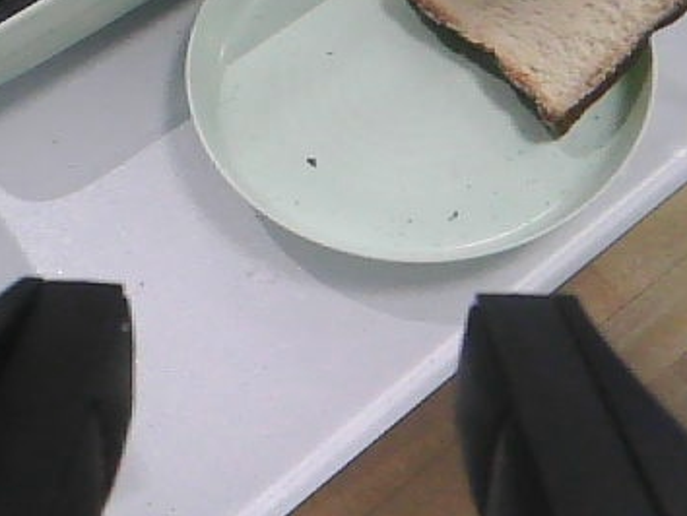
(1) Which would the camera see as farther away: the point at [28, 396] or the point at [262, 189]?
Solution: point at [262, 189]
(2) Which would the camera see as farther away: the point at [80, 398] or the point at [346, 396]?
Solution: point at [346, 396]
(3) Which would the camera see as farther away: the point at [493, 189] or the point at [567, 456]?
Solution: point at [493, 189]
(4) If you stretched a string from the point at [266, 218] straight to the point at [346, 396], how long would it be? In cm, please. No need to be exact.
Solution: 8
